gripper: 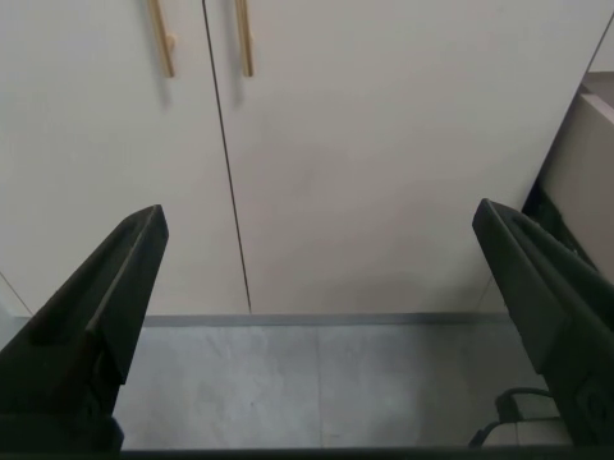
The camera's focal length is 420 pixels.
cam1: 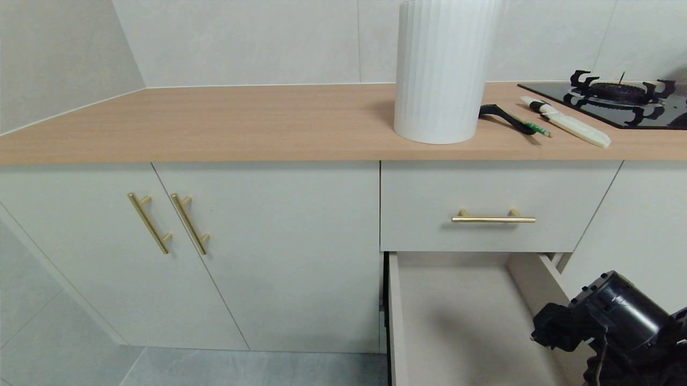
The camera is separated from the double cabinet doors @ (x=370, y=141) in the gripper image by 485 mm.
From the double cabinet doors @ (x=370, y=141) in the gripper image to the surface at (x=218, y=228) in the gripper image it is 234 mm.
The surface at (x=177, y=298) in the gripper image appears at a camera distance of 665 mm.
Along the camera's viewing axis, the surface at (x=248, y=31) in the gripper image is 380 mm out.
